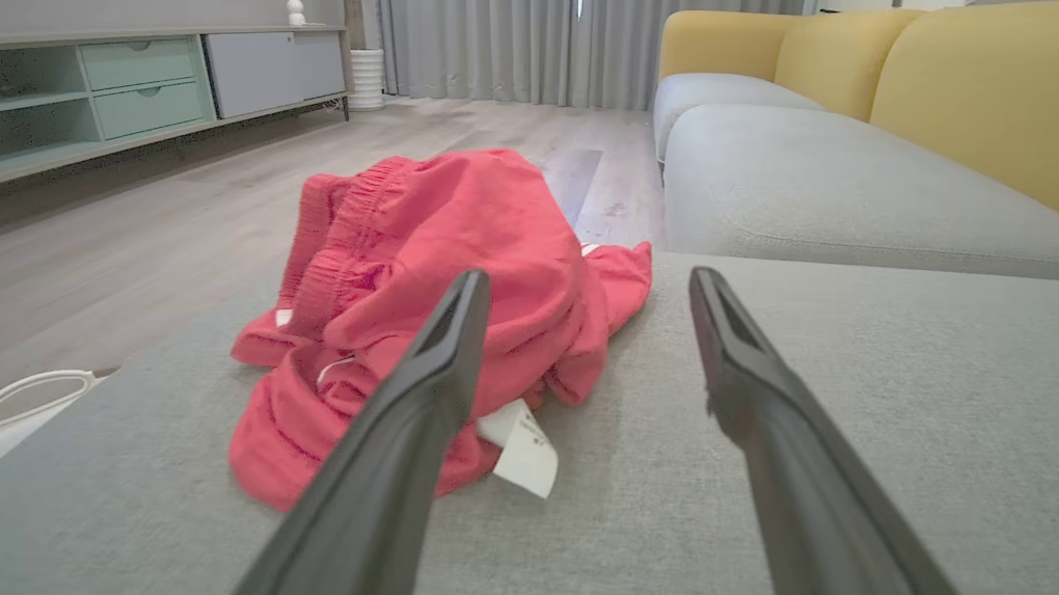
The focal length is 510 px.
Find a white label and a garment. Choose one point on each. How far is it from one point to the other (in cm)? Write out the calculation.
White label: at (528, 458), depth ≈ 20.9 cm
Garment: at (353, 271), depth ≈ 23.4 cm
Difference across the image ≈ 11.3 cm
Depth difference = 23.4 - 20.9 = 2.5 cm
Distance = sqrt(difference across the image^2 + depth difference^2) = sqrt(11.3^2 + 2.5^2) = 11.6 cm
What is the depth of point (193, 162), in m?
1.982
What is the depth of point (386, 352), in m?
0.213
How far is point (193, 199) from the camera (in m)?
1.609
